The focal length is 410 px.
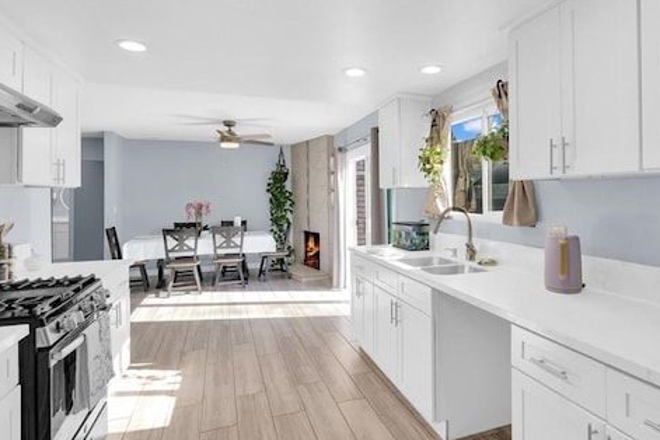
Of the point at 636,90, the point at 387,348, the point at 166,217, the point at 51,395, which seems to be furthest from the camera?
the point at 166,217

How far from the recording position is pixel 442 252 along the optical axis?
339cm

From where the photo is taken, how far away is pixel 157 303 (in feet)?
18.5

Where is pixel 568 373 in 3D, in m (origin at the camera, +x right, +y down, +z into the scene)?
(0.84, 0.54, 1.41)

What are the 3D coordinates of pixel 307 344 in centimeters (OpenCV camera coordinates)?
(-19, 114, 400)

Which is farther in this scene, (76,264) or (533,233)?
(76,264)

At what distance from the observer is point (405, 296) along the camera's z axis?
8.69 feet

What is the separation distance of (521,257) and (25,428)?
8.26ft

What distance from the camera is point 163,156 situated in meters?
7.51

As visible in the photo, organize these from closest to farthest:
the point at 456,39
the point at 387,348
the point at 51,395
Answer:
the point at 51,395 < the point at 456,39 < the point at 387,348

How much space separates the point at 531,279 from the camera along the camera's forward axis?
2277 millimetres

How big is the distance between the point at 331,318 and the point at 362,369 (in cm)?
136

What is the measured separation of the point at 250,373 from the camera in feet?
11.3

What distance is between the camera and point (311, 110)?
15.9ft

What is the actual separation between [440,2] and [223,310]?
14.4ft

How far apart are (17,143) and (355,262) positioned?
244cm

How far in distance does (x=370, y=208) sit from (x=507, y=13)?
306 centimetres

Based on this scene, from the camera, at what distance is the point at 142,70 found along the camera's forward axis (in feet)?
10.1

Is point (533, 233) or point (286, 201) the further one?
point (286, 201)

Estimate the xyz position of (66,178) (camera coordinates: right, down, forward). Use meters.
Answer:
(-1.81, -0.30, 3.11)

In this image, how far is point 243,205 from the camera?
26.0ft

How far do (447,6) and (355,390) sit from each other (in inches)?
100
